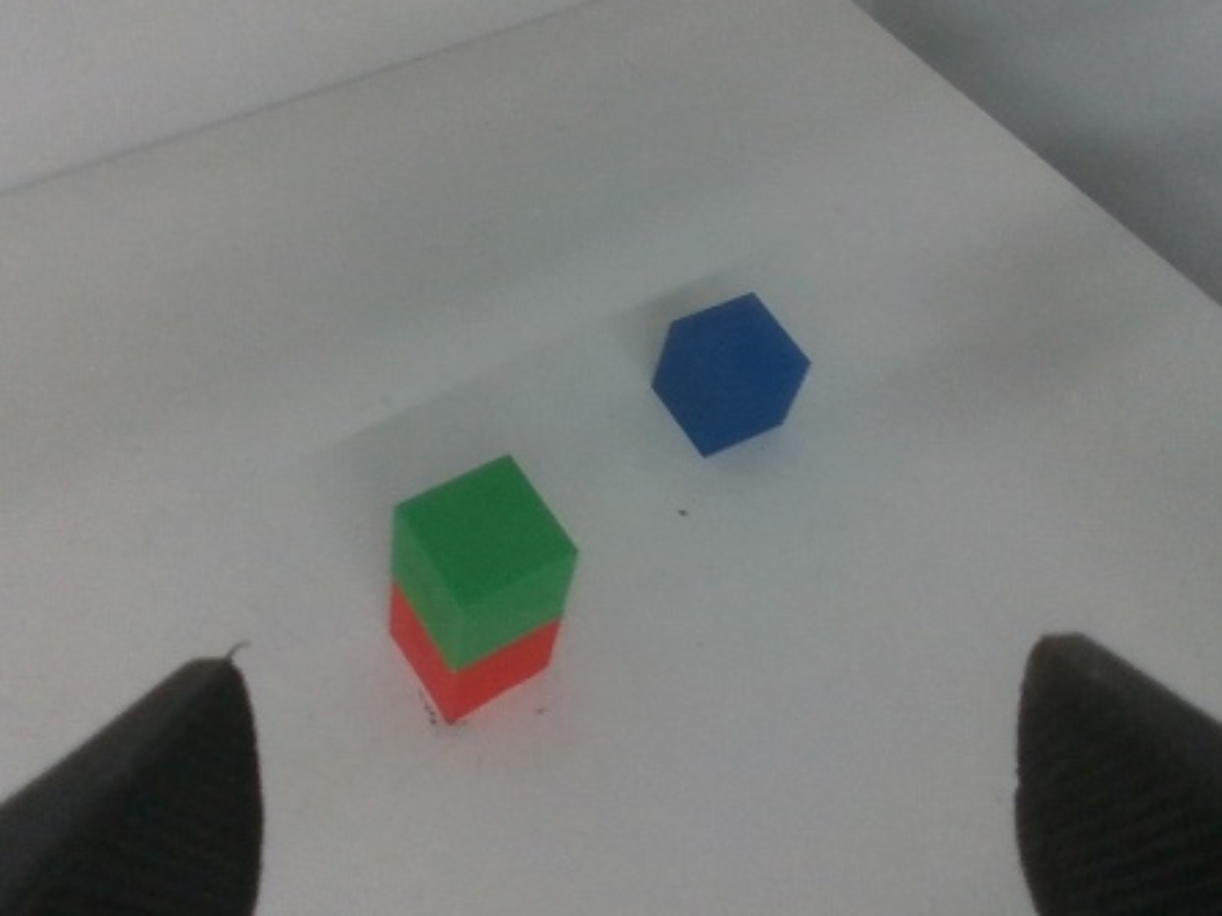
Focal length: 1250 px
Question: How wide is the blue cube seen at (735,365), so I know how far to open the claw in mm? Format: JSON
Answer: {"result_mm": 68}

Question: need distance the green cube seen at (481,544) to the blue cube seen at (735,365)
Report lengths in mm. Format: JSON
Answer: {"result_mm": 182}

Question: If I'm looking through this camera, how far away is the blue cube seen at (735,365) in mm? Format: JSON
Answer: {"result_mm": 581}

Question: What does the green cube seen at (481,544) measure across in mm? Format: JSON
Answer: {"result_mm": 65}

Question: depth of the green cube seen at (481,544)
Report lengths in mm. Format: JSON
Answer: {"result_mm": 450}

